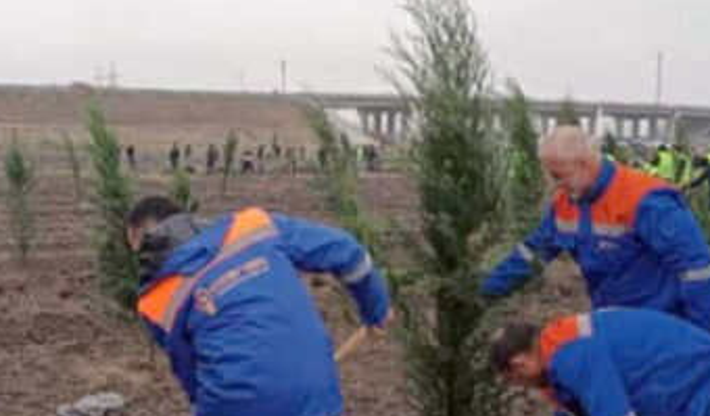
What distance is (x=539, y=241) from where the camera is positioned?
16.5 ft

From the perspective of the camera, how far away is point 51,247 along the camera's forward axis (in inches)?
687

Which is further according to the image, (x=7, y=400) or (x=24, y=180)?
(x=24, y=180)

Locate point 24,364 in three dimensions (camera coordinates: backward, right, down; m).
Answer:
(-9.22, -2.98, 1.41)

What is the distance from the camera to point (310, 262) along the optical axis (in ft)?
13.5

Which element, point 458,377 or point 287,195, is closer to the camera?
point 458,377

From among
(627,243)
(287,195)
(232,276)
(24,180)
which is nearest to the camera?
(232,276)

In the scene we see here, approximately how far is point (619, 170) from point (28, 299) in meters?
9.25

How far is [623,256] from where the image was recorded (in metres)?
4.82

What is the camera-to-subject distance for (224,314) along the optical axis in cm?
372

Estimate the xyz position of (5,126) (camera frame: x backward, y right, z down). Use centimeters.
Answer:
(-6654, -2263, -526)

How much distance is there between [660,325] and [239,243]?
1672mm

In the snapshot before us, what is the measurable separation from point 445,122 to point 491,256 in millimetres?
700

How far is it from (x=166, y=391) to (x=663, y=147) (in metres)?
13.2

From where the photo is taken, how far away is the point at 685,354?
4.06m

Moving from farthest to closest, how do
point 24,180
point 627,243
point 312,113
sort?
point 24,180 > point 312,113 > point 627,243

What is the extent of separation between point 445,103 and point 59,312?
7.69m

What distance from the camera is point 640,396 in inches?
160

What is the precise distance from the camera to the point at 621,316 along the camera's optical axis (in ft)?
13.5

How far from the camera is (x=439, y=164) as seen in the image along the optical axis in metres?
5.22

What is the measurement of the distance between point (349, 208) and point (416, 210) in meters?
1.10

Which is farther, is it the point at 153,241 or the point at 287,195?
the point at 287,195

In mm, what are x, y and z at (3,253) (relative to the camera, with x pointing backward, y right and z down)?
(-16345, -5610, 732)
